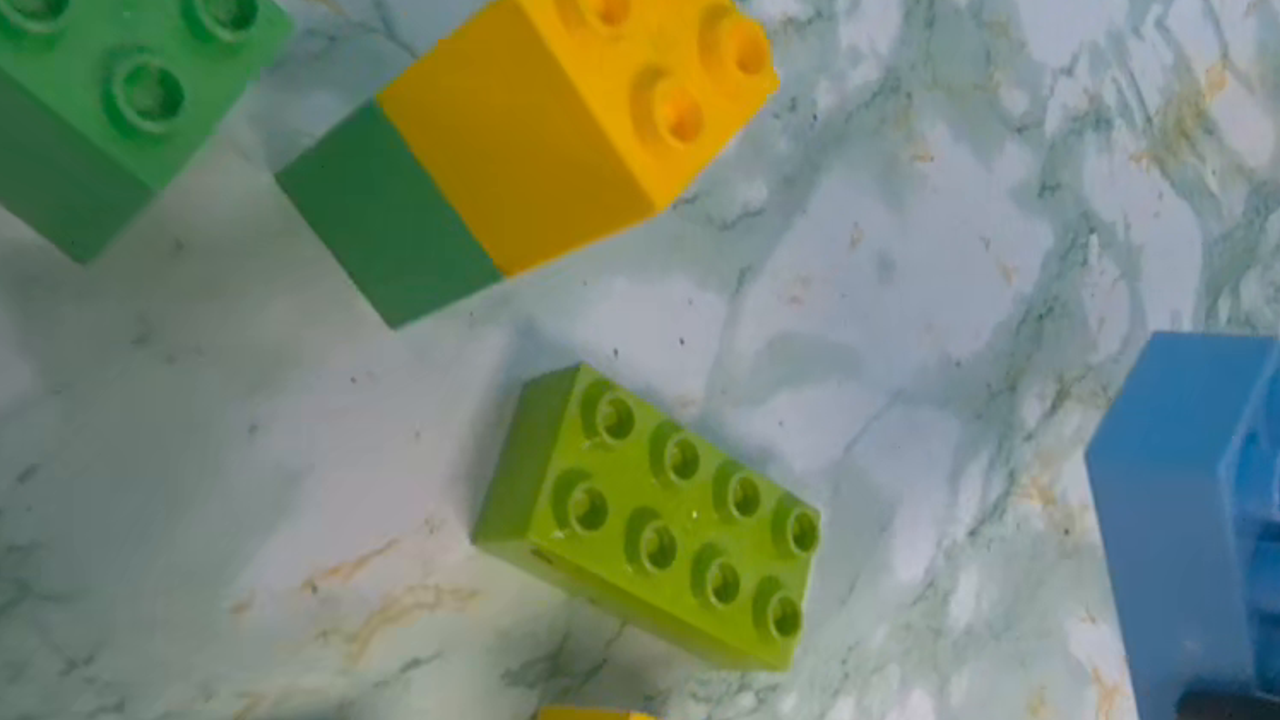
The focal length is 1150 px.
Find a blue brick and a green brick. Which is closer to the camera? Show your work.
Blue brick: pixel (1212, 512), depth: about 15.5 cm
Green brick: pixel (630, 512), depth: about 20.5 cm
Compare the depths: 15.5 < 20.5
Closer: blue brick
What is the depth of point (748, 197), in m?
0.264
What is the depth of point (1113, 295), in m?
0.359
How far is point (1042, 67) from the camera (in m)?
0.356
